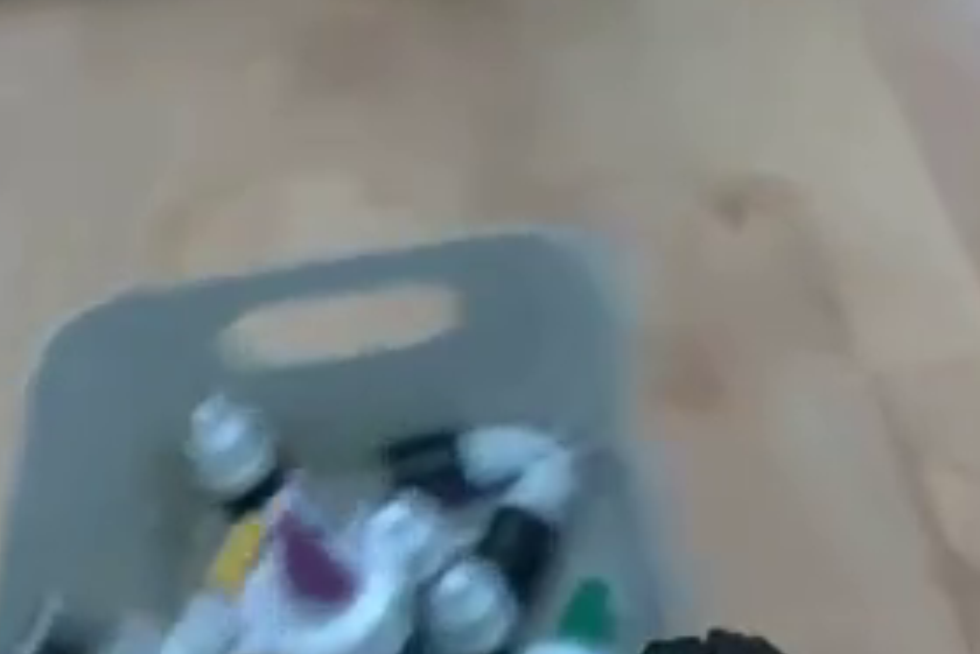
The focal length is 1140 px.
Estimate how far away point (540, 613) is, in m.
0.287
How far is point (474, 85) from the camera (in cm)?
44.7
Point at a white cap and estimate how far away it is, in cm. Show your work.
Pixel: (225, 442)
Opposite edges: (206, 399), (250, 486)
Size in pixels = √((250 − 206)² + (486 − 399)²) = 97 px
Actual size ≈ 2.5 cm
Distance = focal length × actual size / size in pixels = 1140 × 2.5 / 97 = 29.4 cm
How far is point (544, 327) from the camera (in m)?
0.287
